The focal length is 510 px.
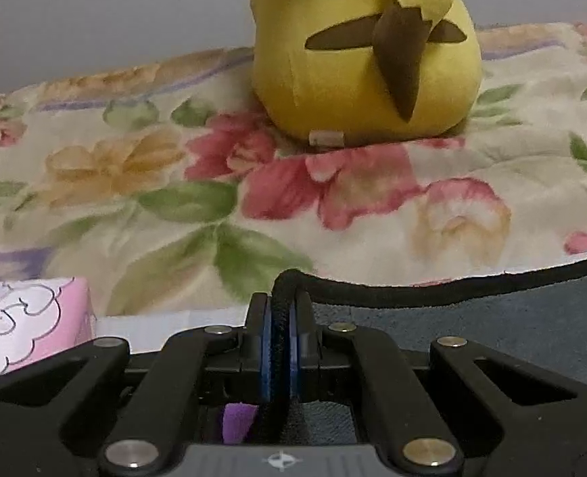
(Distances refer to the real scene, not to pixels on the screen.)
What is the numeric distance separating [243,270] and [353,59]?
200 mm

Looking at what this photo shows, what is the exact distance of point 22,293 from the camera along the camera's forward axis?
0.186 meters

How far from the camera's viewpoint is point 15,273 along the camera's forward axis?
32.8 cm

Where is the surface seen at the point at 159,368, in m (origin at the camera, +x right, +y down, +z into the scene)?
(-0.024, 0.023, 0.086)

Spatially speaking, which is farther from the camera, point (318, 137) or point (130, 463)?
point (318, 137)

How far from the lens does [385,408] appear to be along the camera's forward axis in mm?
73

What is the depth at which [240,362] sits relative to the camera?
0.322 feet

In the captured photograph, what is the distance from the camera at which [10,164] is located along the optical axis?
0.459 metres

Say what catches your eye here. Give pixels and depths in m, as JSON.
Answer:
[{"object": "floral blanket", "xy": [145, 180], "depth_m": 0.430}, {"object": "towel", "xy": [584, 329], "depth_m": 0.211}, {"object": "pink tissue pack", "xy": [23, 329], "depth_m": 0.170}]

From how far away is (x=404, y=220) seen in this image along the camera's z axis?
35.8cm

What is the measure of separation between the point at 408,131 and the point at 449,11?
122mm

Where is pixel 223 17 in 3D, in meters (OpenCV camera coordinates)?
(-0.195, -0.609, 1.297)

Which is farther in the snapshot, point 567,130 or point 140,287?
point 567,130

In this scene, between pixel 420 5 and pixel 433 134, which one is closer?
pixel 420 5

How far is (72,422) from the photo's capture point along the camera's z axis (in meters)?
0.068

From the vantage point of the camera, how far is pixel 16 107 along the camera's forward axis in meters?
0.575

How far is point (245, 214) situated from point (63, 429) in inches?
12.35

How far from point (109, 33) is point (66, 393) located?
1.419 m
